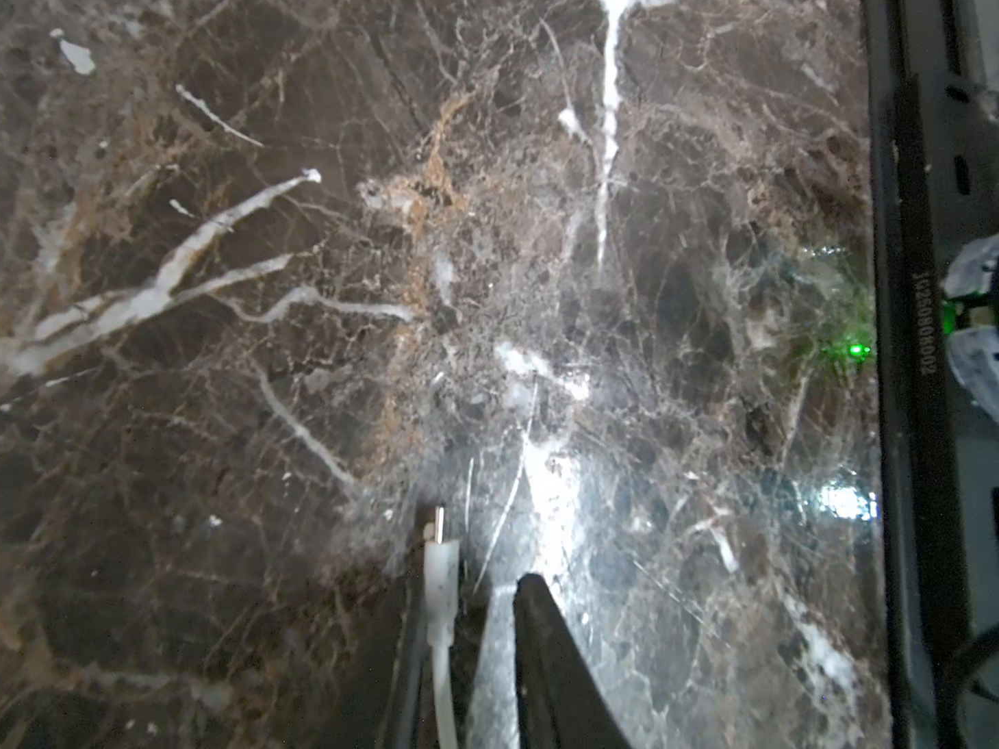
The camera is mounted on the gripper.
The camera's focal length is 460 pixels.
**Question:** How far should I advance the hand so its fingertips are level with the plug at pixel (441, 561), in cm? Roughly is fine. Answer in JSON.
**Answer:** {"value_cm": 1}

